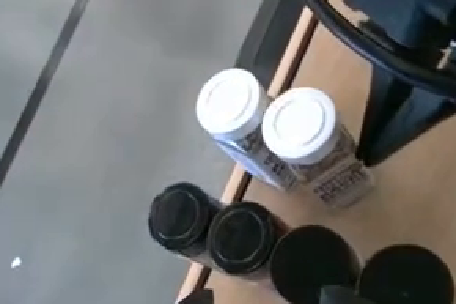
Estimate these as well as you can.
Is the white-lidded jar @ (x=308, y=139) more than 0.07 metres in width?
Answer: No
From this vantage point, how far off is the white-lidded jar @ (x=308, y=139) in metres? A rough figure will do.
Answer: 0.29
